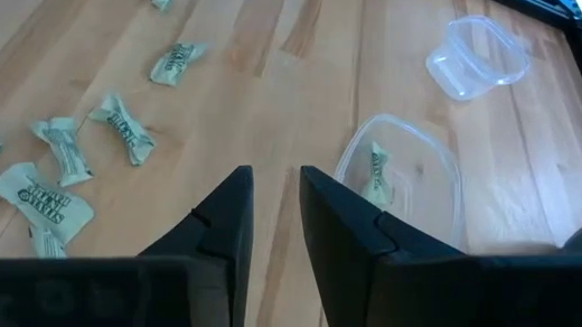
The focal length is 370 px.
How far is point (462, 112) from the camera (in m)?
0.410
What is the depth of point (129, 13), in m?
0.346
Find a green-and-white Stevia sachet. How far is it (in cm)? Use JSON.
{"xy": [54, 208], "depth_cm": 23.6}
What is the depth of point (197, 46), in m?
0.347
